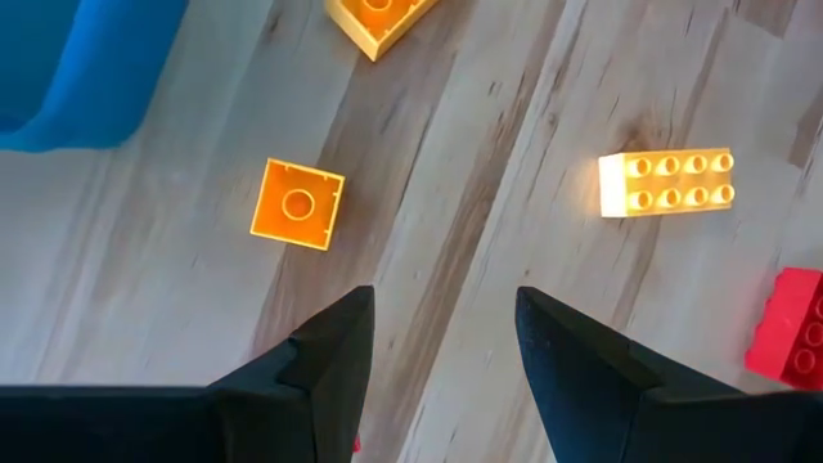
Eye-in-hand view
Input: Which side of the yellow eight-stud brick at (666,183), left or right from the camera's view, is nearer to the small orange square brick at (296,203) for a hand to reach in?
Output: Left
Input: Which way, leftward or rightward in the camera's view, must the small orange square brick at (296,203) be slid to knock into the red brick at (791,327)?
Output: Rightward
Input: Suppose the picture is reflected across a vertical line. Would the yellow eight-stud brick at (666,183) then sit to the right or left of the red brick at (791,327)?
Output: Right
